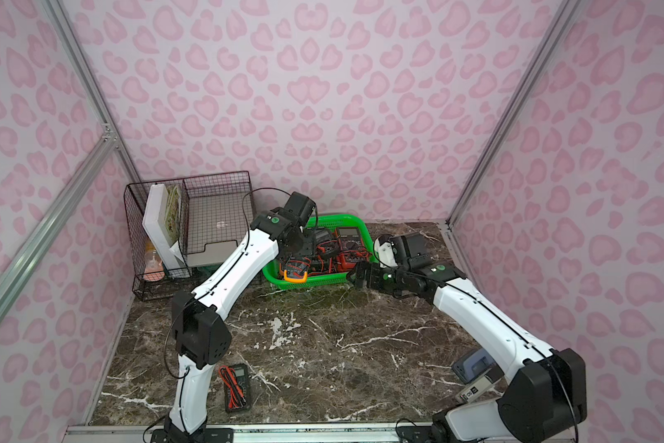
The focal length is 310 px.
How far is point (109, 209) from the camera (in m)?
0.97
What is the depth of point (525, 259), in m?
0.92
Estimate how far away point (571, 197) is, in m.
0.77
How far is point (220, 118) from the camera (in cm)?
95.0
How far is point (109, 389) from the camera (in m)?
0.84
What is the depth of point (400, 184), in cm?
113.4
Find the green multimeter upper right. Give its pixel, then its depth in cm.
(327, 246), 97.7 cm
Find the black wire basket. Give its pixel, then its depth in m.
(173, 226), 0.976 m
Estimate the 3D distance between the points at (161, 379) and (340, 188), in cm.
85.5
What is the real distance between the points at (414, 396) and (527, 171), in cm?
71.3
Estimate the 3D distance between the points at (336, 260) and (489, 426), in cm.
60.9
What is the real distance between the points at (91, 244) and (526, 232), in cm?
126.2
